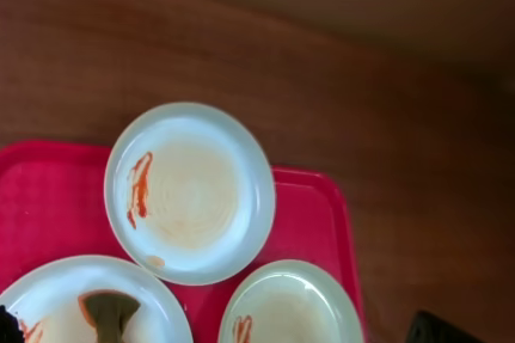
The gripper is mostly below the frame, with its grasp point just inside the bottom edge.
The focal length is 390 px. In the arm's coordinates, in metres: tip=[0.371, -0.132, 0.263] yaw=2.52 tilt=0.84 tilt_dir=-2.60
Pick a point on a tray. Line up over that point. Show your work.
Tray: at (38, 224)
Going straight down, the gripper lands at: (81, 318)
Offset right in the image ≈ -0.045 m
Offset up in the image ≈ 0.081 m
Image right, in the arm's axes = (cos(yaw), sin(yaw)) = (cos(2.52), sin(2.52)) = (-0.813, 0.582)
Image up, in the arm's axes = (-sin(yaw), cos(yaw)) = (-0.582, -0.813)
Move = offset right × image right + offset up × image up = -0.045 × (-0.813, 0.582) + 0.081 × (-0.582, -0.813) = (-0.011, -0.092) m
New position = tip + move = (0.371, -0.132) + (-0.011, -0.092) = (0.360, -0.224) m
Length of the move = √((-0.011)² + (-0.092)²) = 0.093 m
Lined up before moving (within 0.02 m)? 0.093 ≥ 0.02, so no
